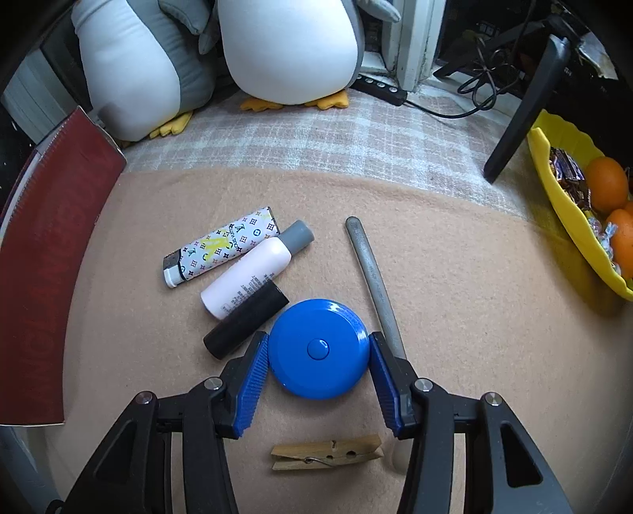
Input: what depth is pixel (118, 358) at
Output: 5.0 in.
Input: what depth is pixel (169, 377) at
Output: 4.9 in.
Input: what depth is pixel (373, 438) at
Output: 4.1 in.
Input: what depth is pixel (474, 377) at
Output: 4.4 in.
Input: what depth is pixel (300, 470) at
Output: 4.1 in.
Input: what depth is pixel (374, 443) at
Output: 4.0 in.
